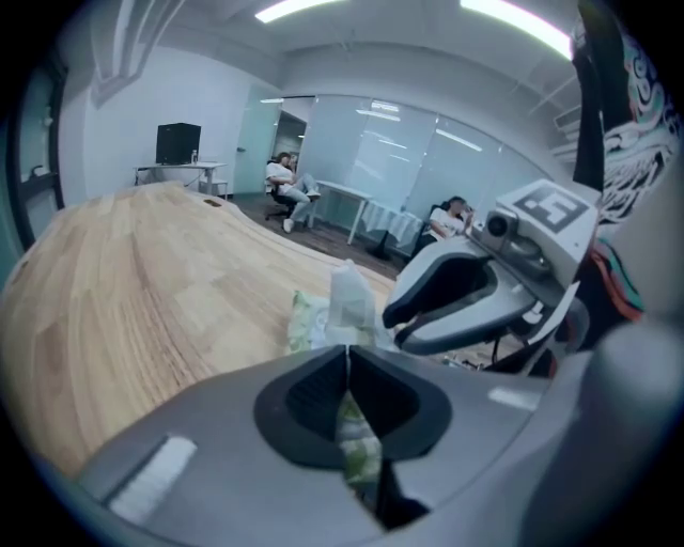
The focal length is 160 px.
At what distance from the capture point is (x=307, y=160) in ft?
9.758

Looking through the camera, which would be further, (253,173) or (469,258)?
(253,173)

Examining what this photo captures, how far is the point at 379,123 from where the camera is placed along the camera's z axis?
2.234 metres

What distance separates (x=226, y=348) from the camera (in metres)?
0.141

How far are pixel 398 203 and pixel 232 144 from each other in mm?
3394

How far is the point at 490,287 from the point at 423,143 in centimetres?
317.9

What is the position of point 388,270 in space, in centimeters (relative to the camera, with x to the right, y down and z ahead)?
(61.4, 2.0, 219.4)

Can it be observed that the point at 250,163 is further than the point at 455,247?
Yes

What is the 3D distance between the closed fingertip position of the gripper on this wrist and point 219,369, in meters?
0.141

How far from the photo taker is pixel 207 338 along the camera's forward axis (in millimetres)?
141

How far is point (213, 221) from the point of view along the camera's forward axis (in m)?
0.361

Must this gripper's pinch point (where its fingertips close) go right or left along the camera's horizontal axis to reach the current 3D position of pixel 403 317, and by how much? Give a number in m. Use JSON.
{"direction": "right", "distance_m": 0.037}

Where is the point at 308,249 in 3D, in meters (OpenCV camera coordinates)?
(-0.087, -0.048, 0.383)

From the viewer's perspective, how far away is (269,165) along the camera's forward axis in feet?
7.024

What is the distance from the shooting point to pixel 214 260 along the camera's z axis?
24.6 centimetres

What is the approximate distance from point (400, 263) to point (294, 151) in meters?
3.455

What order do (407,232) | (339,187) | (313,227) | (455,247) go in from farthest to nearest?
(313,227) > (339,187) > (407,232) > (455,247)

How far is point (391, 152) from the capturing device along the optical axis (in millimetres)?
2369

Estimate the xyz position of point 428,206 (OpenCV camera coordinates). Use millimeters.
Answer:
(1406, -1057, 2435)

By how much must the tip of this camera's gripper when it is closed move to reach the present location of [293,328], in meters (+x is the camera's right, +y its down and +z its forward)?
(-0.054, 0.000, 0.026)

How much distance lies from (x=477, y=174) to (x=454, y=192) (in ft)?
1.683

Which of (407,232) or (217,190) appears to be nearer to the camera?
(407,232)

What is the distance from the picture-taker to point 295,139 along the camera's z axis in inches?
120.18

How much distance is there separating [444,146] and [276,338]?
129.16 inches

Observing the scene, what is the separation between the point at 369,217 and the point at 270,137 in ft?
10.269

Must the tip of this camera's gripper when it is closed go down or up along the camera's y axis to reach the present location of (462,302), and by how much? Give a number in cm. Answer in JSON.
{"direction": "up", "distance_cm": 3.1}

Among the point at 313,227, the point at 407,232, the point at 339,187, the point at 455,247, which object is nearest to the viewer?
the point at 455,247
